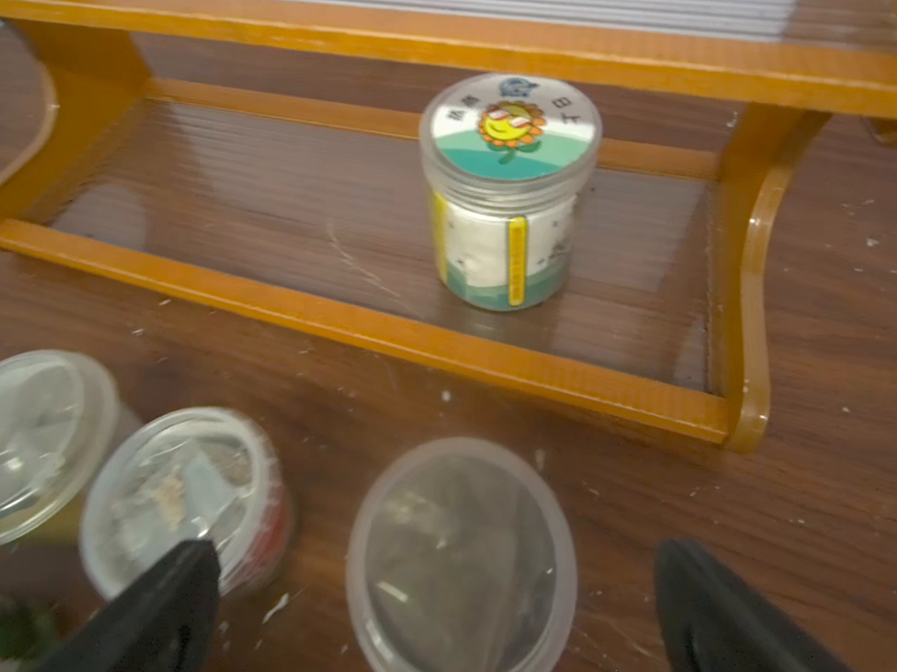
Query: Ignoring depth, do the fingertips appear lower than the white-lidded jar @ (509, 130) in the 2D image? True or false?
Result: true
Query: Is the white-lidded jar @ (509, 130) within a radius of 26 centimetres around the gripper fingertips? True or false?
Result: true
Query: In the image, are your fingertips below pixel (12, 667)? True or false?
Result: false
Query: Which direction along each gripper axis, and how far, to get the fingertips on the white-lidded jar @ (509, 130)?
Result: right: 4.4 centimetres, up: 5.2 centimetres, forward: 17.8 centimetres
